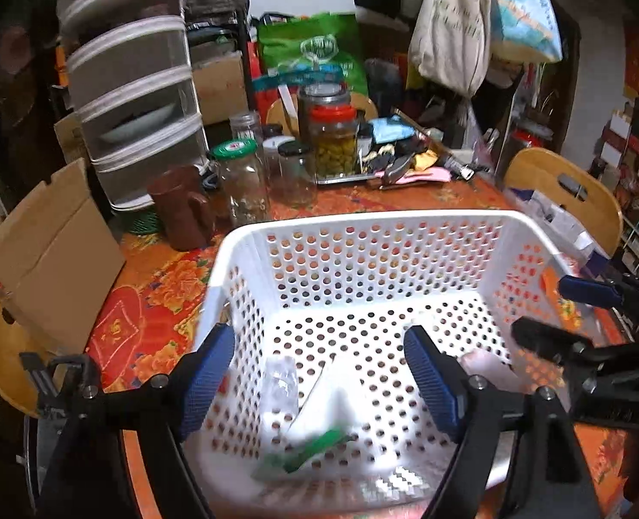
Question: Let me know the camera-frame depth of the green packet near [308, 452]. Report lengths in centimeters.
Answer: It's roughly 20.6 cm from the lens.

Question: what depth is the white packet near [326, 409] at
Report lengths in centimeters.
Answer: 24.0 cm or so.

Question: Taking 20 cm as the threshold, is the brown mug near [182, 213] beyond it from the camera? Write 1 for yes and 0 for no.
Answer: 1

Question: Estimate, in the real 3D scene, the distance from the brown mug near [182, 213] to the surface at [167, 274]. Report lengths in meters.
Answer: About 0.109 m, straight-line.

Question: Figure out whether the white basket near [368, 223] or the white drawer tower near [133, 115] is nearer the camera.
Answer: The white basket is nearer.

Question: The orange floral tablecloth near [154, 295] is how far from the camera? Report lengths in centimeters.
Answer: It's 36.7 cm away.

